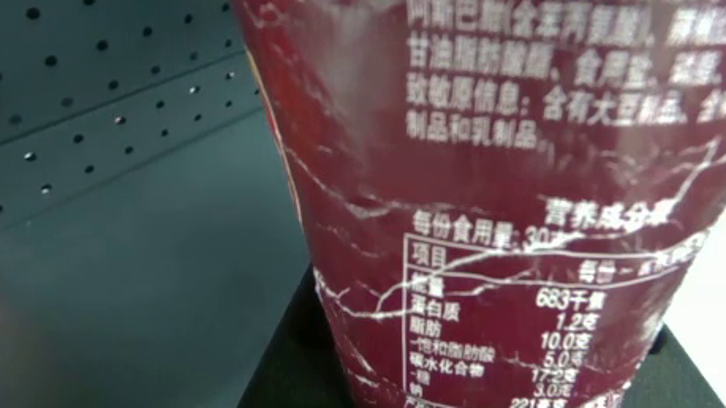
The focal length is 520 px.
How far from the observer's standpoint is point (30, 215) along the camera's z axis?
282 millimetres

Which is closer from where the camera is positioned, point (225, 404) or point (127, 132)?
point (225, 404)

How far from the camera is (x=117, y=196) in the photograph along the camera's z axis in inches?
11.91

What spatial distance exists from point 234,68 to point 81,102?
98 mm

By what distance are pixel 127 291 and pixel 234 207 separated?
0.078 m

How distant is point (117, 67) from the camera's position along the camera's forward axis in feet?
0.923

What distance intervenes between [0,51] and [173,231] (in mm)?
111

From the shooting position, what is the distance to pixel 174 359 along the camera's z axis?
247 mm

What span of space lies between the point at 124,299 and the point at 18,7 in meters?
0.135

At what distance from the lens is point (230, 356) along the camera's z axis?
0.255m

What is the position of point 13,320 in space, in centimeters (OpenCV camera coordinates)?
(-15.5, 5.2, 24.3)

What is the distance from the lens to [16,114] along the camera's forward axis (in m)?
0.257

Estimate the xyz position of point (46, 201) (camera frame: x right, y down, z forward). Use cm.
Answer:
(-16.4, -0.1, 28.6)

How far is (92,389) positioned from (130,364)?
0.017 metres

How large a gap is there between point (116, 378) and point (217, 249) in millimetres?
84

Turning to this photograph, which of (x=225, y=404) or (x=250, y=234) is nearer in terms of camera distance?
(x=225, y=404)

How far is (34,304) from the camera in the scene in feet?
0.819

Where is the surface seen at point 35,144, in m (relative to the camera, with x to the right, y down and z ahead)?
(-0.159, -0.029, 0.270)

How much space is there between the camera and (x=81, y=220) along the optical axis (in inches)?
11.30

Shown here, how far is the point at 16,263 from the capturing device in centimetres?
26.3
